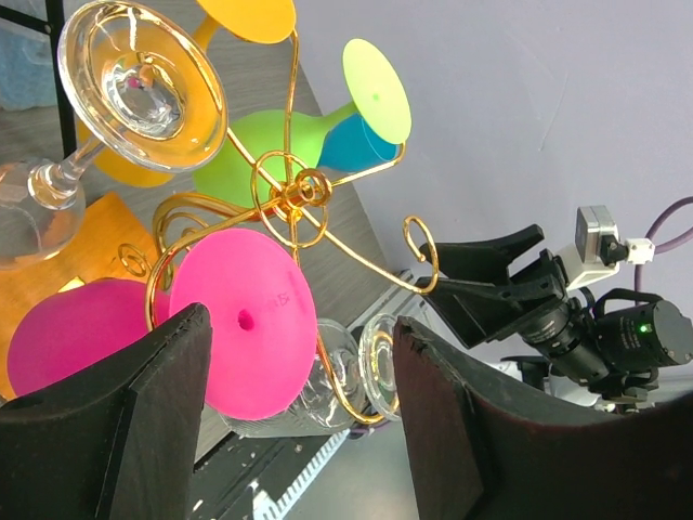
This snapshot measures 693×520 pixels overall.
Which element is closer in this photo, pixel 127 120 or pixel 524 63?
pixel 127 120

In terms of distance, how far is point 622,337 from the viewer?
427 millimetres

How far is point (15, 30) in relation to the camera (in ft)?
1.270

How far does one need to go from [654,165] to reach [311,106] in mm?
540

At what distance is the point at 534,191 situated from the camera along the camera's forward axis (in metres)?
0.760

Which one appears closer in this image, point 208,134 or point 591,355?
point 208,134

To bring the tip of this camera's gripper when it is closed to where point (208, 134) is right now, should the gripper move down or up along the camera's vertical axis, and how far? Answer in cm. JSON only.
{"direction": "up", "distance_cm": 7.0}

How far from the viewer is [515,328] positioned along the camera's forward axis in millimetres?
426

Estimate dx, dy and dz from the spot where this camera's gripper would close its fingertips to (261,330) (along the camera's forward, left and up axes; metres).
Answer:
(0.039, 0.021, -0.010)

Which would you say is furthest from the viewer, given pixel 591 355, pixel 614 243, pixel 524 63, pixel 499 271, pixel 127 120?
pixel 524 63

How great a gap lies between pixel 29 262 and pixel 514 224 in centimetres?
70.5

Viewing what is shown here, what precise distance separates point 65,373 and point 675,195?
2.474 ft

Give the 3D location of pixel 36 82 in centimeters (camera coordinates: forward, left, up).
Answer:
(42.7, 29.9, 17.1)

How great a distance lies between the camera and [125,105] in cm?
16.1

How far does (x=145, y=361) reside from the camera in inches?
3.64

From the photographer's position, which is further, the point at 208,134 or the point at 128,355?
the point at 208,134

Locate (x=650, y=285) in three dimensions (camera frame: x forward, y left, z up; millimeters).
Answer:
(730, -453, -38)

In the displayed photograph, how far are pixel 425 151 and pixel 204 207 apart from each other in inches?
23.72

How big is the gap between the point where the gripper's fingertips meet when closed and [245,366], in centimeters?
4.4

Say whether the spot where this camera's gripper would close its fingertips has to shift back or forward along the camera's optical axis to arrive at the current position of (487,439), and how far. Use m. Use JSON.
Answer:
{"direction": "back", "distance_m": 0.083}

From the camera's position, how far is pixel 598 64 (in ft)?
2.150

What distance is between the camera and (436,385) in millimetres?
91

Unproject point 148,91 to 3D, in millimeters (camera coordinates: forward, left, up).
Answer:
(172, 75, 64)

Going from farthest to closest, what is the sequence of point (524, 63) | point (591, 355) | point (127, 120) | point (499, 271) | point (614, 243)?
point (524, 63) > point (499, 271) > point (591, 355) > point (614, 243) > point (127, 120)

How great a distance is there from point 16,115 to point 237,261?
421 mm

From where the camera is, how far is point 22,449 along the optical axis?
48 mm

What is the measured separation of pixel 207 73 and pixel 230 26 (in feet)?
0.187
